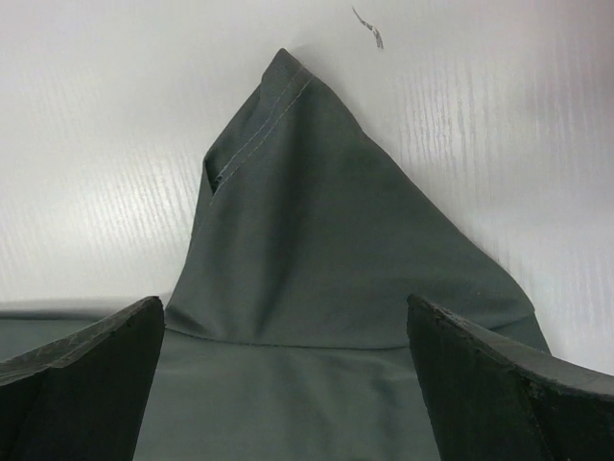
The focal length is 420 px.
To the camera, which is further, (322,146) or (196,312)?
(196,312)

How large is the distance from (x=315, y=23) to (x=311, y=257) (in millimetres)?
104

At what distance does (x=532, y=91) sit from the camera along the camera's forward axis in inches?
6.86

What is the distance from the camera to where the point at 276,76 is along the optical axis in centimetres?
18.0

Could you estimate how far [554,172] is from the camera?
0.593 feet

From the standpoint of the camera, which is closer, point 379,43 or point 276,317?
point 379,43

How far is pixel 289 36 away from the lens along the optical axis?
0.590 ft

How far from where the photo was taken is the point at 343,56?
17.9cm

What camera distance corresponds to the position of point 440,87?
7.01 inches

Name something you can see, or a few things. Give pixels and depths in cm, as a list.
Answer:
- pointed sleeve (307, 211): 19.6 cm

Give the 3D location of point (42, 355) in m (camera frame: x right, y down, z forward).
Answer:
(-0.057, 0.027, 0.087)

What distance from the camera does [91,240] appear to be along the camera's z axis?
21.5 cm

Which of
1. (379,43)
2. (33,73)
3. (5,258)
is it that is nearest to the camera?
(379,43)

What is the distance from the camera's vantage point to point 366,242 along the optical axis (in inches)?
7.78

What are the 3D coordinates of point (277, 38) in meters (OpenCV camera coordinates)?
(-0.013, -0.083, 0.180)

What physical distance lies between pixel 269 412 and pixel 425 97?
0.18 meters

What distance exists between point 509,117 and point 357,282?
0.321ft

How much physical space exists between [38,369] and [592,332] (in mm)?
220
